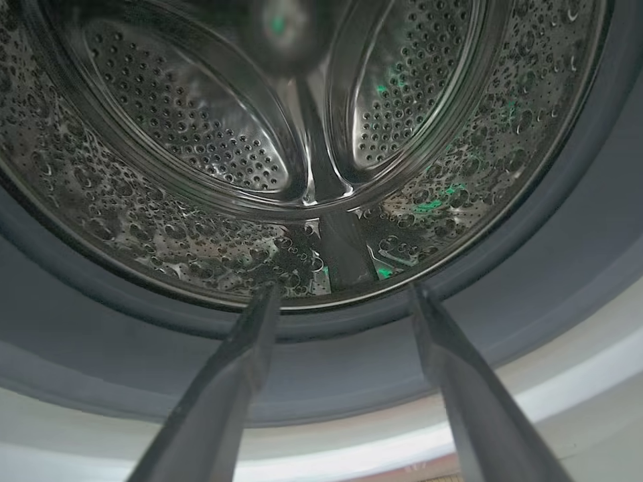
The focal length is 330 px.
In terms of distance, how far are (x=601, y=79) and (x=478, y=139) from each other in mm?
252

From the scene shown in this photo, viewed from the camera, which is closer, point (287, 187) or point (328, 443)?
point (328, 443)

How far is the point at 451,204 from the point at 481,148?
7.5 centimetres

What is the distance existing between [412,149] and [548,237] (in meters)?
0.323

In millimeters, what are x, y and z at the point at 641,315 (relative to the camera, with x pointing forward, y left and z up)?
(180, -195, -45)

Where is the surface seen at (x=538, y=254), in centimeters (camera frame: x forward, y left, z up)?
(18.9, -13.2, -0.8)

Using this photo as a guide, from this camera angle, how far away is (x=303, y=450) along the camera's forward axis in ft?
0.807

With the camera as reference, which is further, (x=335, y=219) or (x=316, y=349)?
(x=335, y=219)

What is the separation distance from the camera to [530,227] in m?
0.201

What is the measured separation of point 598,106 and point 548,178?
0.047 m

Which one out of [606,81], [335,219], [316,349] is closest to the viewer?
[606,81]

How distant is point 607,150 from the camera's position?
155mm

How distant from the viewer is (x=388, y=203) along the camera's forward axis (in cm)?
48.7

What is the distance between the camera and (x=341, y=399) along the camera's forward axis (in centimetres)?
21.1

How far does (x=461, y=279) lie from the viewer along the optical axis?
233 mm

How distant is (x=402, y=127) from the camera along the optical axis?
46.2cm

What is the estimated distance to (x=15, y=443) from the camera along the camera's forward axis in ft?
0.601
